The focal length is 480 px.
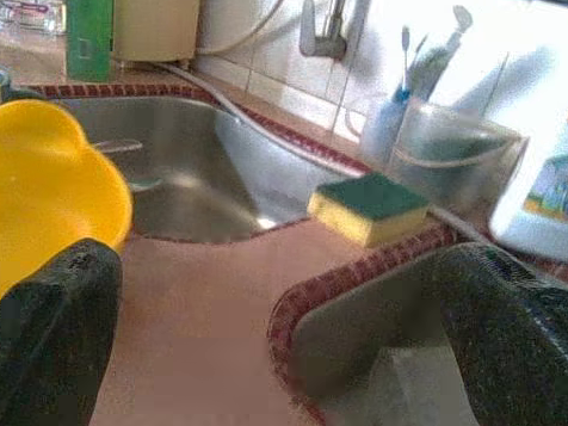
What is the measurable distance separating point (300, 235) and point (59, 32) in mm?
703

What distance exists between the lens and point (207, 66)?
2.783 ft

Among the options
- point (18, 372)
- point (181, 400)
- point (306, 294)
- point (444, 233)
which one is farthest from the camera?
point (444, 233)

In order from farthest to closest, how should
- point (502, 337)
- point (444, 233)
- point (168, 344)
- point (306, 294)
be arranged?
point (444, 233) > point (306, 294) > point (168, 344) > point (502, 337)

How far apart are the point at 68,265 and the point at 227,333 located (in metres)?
0.19

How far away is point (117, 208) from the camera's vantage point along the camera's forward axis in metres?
0.24

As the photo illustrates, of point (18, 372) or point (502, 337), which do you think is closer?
point (18, 372)

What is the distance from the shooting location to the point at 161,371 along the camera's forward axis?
22.9cm

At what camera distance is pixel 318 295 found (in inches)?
12.93

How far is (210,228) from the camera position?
2.250 ft

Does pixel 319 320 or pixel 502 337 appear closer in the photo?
pixel 502 337

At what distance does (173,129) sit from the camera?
738mm

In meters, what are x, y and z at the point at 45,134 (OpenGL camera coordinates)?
(-0.134, 0.044, -0.262)

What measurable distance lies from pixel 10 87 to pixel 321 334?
259mm

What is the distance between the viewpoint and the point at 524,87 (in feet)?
1.70

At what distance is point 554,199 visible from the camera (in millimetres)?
429

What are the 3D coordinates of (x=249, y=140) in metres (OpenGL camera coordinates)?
(-0.050, 0.102, -0.684)

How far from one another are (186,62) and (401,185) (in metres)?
0.52

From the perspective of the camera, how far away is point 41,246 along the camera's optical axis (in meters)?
0.24

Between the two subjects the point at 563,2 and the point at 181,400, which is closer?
the point at 181,400

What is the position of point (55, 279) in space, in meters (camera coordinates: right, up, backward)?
(-0.038, -0.011, -0.076)

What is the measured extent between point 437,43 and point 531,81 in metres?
0.11

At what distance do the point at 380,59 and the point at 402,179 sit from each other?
214 mm
